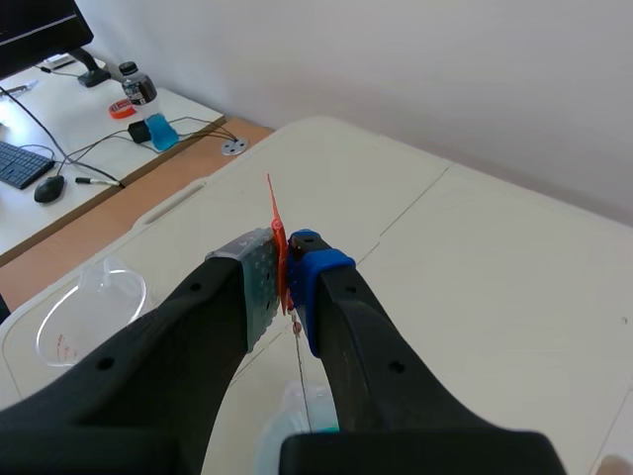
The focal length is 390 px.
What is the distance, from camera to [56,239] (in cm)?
85.3

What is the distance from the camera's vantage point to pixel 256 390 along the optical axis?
0.338 metres

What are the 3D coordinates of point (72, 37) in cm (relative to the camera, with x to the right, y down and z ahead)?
(-76.3, -60.4, 116.4)

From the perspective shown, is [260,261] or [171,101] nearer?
[260,261]

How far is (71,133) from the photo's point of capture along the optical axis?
1.164 m

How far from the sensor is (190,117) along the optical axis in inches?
43.99

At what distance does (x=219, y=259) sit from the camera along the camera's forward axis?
10.1 centimetres

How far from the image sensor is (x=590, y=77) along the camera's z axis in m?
0.451

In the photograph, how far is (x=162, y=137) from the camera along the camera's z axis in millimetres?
1010

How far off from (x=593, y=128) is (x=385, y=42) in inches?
12.86

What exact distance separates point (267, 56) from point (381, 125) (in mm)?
310

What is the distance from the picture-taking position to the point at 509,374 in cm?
31.2

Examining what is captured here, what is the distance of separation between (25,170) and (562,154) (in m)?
1.242

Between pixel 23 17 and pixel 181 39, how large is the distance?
464mm

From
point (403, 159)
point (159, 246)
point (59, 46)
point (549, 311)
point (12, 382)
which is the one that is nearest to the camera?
point (549, 311)

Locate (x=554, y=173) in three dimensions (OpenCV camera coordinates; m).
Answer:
(0.337, -0.090, 0.558)

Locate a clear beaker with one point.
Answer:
[79,317]

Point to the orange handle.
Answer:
[274,213]

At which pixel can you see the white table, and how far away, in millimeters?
(475, 268), 384 millimeters

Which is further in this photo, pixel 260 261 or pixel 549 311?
pixel 549 311
